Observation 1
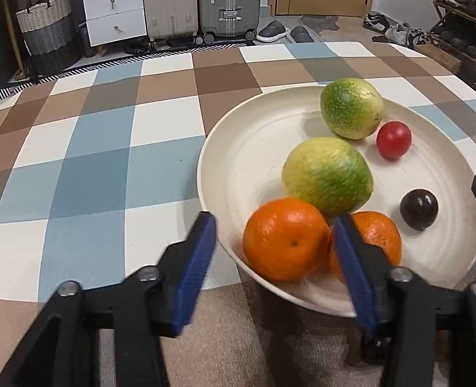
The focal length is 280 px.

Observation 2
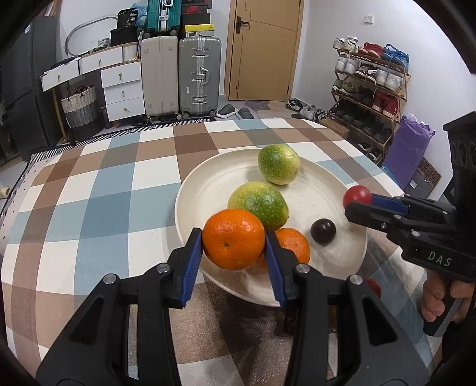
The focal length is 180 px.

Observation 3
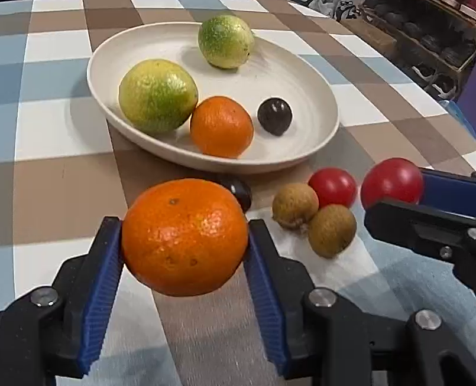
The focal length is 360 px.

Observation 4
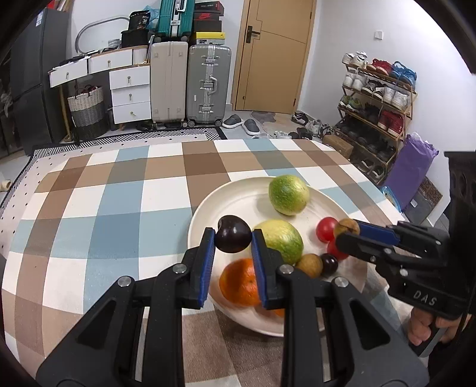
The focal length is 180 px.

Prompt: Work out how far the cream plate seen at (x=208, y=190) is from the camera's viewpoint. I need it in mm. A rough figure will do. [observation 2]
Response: 205 millimeters

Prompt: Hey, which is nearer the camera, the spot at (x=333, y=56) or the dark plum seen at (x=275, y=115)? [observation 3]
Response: The dark plum seen at (x=275, y=115)

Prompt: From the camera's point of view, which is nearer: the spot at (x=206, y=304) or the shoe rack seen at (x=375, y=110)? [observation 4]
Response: The spot at (x=206, y=304)

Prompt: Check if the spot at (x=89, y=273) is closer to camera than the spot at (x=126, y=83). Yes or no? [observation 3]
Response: Yes

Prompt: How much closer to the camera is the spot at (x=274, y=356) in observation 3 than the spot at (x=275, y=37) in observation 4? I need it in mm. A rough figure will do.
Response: 1400 millimeters

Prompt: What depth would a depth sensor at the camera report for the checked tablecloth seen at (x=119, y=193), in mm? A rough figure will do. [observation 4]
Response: 221 millimeters

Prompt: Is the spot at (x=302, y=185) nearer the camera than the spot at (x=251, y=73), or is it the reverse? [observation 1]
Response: The spot at (x=302, y=185)

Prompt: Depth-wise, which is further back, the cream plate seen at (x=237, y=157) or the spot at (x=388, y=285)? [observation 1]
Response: The cream plate seen at (x=237, y=157)

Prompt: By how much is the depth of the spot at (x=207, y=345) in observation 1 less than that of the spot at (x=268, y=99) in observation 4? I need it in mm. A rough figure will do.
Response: 1926 millimeters

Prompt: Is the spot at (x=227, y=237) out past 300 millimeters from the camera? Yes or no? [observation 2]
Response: No

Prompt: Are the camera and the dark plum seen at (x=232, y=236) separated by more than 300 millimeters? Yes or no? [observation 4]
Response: No

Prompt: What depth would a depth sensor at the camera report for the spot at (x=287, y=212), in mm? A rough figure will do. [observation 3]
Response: 204 millimeters

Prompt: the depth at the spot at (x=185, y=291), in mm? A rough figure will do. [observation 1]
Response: 81 millimeters

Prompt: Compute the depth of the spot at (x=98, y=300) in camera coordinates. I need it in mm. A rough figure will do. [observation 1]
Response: 74 millimeters

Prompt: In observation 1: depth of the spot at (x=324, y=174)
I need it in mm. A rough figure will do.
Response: 143 millimeters

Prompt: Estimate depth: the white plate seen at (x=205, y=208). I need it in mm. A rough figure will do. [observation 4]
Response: 195 millimeters

